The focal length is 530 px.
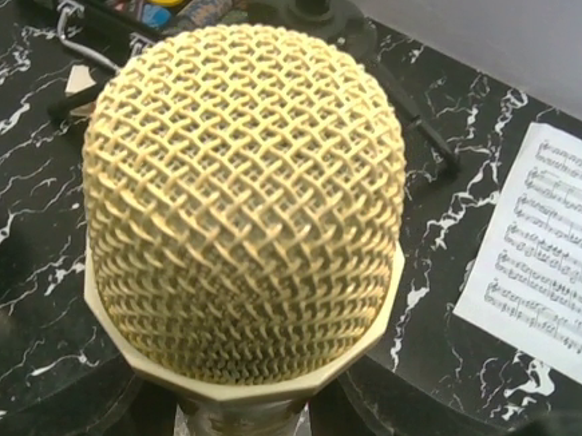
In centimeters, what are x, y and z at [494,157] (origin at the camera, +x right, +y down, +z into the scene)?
(22.5, -6.7, 60.8)

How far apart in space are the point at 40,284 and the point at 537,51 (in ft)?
1.976

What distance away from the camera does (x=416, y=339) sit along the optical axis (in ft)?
1.518

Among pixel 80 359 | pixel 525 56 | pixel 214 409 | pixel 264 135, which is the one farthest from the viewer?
pixel 525 56

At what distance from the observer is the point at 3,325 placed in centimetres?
39.8

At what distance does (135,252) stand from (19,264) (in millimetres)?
424

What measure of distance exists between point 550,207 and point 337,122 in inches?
22.66

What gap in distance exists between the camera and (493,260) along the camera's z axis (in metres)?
0.524

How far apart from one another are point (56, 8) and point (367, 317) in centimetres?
62.9

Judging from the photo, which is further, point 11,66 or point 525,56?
point 525,56

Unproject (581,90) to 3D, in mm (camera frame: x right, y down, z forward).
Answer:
(343, -150, 658)

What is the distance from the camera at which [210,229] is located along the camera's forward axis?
61 mm

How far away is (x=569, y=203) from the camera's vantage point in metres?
0.585

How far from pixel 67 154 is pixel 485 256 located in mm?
420

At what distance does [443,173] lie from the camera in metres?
0.580

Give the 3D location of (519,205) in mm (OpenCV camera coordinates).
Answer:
(239, -12, 572)

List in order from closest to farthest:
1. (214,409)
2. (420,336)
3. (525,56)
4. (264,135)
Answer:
1. (264,135)
2. (214,409)
3. (420,336)
4. (525,56)

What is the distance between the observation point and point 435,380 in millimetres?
444

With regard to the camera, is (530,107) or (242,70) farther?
(530,107)

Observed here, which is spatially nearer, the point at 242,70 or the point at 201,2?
the point at 242,70

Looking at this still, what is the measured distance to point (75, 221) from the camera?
0.462 m

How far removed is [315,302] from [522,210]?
55.4 centimetres

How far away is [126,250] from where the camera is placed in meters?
0.065
